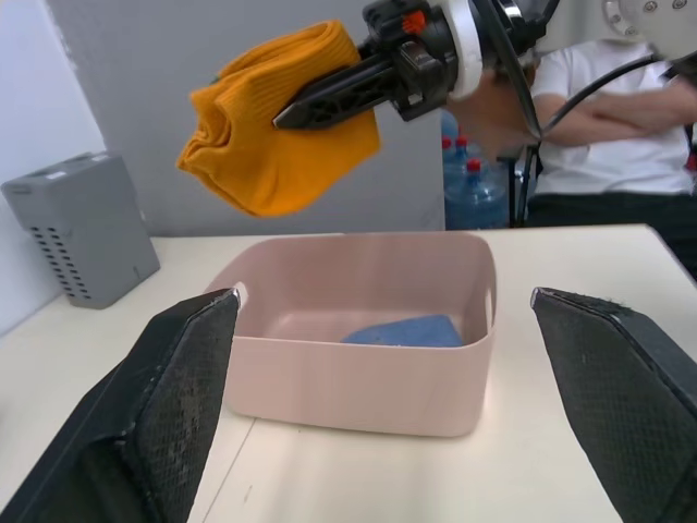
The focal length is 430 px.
Camera distance of the person located at [610, 121]? 93.3 centimetres
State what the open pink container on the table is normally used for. Storing or carrying small items
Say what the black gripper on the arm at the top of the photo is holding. It is holding a folded orange-yellow knitted cloth item.
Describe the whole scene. A robot arm reaches in from the top, over a white table with an open pink bin on it. Two dark gripper fingers frame the view at the lower left and right, and a grey box with vent holes stands on the left. In the background, someone in a white top sits with folded arms near some large blue-tinted bottles.
how far pixel [257, 74] from pixel [292, 84] 1.9 centimetres
So is pixel [183, 349] further from the camera than 4.1 centimetres, would you say? Write 1 for yes and 0 for no. 1
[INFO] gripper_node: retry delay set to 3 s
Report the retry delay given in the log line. 3 s
